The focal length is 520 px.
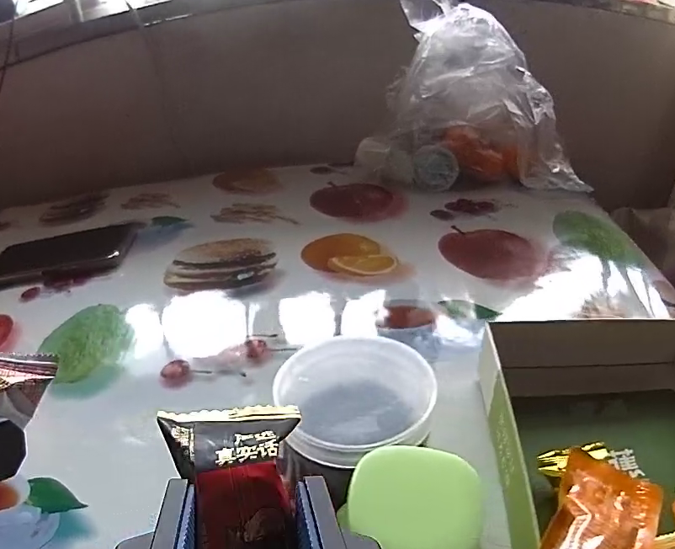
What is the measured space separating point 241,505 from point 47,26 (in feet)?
2.233

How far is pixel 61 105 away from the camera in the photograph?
0.582 meters

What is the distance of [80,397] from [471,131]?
0.421m

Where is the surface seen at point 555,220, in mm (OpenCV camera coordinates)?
(208, -57, 462)

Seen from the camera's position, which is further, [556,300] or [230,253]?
[230,253]

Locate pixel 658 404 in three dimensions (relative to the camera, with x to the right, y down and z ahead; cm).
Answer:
(19.6, 6.6, 26.2)

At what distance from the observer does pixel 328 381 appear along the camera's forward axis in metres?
0.217

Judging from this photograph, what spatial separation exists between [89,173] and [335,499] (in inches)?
22.74

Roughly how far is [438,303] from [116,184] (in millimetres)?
469

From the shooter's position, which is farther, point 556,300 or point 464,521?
point 556,300

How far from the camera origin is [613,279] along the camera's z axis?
1.232 feet

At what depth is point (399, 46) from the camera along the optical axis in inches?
22.91

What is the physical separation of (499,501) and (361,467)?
0.097 m

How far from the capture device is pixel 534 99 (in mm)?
448

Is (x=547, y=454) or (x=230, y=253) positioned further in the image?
(x=230, y=253)

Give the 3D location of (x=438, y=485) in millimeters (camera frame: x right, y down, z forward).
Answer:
(37, 70, 166)

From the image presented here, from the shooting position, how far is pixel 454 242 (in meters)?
0.434

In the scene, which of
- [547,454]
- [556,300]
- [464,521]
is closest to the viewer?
[464,521]

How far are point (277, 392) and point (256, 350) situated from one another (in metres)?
0.118

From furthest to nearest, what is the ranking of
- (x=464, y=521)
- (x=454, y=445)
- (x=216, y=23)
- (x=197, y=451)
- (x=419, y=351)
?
(x=216, y=23) → (x=419, y=351) → (x=454, y=445) → (x=464, y=521) → (x=197, y=451)

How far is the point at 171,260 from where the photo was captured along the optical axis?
43.5cm

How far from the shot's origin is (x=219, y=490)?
10.5 centimetres

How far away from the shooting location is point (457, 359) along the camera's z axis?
311mm
